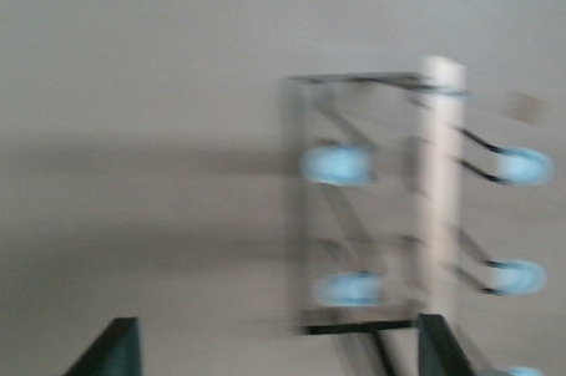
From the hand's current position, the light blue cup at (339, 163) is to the right.
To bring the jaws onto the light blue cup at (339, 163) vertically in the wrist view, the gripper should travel 43 mm up.
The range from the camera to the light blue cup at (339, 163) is 261 mm.
